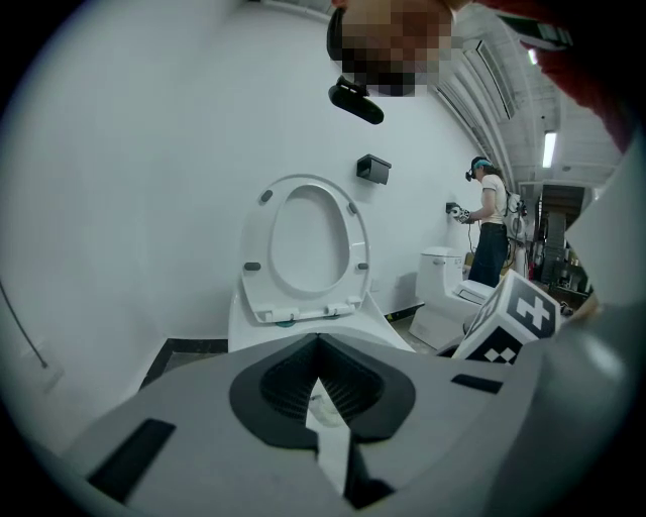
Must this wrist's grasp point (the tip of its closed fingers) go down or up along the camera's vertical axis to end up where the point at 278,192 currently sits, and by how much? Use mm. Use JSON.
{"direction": "up", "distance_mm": 228}

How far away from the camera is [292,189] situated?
387 mm

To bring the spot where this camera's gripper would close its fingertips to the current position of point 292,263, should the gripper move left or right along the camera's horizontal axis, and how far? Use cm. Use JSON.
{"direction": "left", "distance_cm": 8.6}

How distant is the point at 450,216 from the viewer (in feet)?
4.188

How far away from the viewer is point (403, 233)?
3.303ft

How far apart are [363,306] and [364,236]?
22.0 centimetres

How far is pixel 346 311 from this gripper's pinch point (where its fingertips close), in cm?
33.8

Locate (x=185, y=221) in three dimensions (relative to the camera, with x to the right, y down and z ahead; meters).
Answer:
(-0.583, -0.159, 0.512)

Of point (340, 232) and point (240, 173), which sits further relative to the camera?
point (240, 173)

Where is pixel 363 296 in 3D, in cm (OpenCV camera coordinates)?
(12.7, 11.5, 44.9)

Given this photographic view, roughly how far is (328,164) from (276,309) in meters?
0.724

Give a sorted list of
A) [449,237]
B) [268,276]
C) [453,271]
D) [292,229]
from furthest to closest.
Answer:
[449,237] → [453,271] → [292,229] → [268,276]

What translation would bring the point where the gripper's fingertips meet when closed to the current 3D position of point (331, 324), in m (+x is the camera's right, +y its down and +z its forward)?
(0.018, 0.128, 0.291)

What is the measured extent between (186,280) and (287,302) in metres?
0.548

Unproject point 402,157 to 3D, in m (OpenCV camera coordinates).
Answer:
(0.570, -0.727, 0.895)

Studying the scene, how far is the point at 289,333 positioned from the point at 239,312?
0.128 metres

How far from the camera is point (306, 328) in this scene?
0.374 m

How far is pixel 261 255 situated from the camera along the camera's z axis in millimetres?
347

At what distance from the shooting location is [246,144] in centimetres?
55.0

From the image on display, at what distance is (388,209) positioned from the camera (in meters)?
0.913

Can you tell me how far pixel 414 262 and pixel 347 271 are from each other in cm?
95.3

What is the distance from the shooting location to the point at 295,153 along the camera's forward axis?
64.1cm

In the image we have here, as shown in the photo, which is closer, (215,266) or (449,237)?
(215,266)

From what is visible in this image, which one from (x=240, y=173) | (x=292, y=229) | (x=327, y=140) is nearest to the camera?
(x=292, y=229)

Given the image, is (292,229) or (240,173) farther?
(240,173)

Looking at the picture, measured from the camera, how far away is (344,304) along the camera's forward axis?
0.433 m

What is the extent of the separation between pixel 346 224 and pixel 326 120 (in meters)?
0.686
